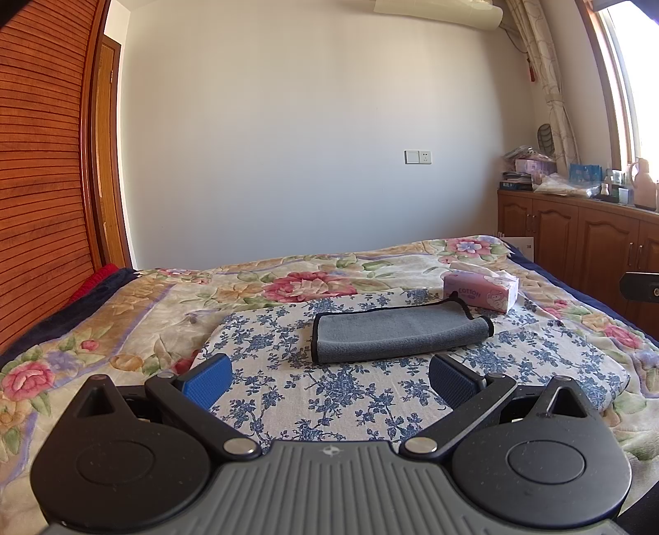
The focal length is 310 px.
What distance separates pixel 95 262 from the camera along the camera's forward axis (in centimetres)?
77.9

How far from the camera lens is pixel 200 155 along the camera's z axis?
1.58 meters

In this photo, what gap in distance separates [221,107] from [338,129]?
0.71m

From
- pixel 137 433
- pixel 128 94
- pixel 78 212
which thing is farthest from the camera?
pixel 128 94

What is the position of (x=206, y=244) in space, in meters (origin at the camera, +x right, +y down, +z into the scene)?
(-0.769, -0.251, 1.758)

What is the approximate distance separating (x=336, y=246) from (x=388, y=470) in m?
1.79

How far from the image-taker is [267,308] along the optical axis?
0.68 m

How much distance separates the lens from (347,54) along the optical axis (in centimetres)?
144.8

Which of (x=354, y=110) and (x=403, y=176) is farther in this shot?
(x=403, y=176)

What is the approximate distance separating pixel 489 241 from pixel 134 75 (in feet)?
7.47

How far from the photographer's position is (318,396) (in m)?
0.37

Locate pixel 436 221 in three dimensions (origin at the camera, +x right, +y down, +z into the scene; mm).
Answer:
(642, -396, 1806)

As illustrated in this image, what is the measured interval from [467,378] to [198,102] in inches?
77.59

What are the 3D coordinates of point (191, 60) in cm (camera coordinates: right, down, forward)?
(-87.3, -139.1, 136.6)

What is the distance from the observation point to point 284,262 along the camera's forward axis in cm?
106.2

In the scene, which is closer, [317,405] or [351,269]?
[317,405]

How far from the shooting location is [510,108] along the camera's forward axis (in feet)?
5.17

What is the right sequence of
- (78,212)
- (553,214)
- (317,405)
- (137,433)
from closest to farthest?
(137,433) < (317,405) < (78,212) < (553,214)

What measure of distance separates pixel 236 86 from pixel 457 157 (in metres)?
1.41

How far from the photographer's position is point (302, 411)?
0.34 meters

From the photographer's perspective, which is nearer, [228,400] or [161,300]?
[228,400]

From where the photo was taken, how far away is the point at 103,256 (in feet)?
2.64

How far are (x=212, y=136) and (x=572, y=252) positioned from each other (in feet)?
6.69
